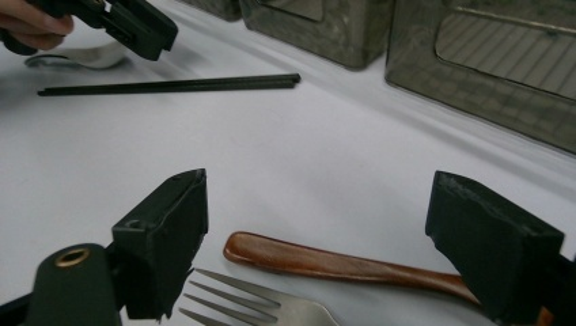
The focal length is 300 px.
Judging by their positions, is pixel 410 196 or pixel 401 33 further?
pixel 401 33

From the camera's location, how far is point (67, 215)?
0.587 ft

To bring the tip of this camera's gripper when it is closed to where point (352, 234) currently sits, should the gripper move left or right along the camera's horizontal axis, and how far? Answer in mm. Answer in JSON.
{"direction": "right", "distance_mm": 23}

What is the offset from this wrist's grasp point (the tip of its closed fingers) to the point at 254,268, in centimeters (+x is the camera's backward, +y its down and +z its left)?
(-3.0, 4.4, 2.5)

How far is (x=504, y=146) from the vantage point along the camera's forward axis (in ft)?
0.557

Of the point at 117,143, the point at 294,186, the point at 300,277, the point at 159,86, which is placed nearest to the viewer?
the point at 300,277

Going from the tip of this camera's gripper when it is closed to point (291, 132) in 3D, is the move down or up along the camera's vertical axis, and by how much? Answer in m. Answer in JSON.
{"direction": "up", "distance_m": 0.027}

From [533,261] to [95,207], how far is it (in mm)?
207

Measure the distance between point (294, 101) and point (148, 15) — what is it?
0.445 ft

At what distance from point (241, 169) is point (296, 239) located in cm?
6.0

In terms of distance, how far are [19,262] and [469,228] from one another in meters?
0.215

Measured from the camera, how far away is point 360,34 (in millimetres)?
215

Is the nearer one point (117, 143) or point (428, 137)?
point (428, 137)

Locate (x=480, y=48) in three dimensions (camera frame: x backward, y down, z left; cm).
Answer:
(-16.7, -6.6, -11.0)

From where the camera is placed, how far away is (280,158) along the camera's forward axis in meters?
0.187

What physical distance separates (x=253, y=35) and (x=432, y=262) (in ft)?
0.851

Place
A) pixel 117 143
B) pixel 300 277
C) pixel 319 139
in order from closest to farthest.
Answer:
pixel 300 277 → pixel 319 139 → pixel 117 143

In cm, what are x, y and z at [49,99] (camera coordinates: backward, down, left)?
(-26.9, -5.8, 21.9)

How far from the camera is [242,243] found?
0.144m

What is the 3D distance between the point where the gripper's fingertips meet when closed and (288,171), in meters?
0.067

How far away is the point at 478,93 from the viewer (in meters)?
0.175

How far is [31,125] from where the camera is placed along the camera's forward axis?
0.809ft

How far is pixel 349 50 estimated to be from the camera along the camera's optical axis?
8.88 inches

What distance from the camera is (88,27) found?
0.364m

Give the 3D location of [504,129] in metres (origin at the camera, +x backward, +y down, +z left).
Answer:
(-0.178, -0.020, -0.132)

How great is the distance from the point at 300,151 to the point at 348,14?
0.104m
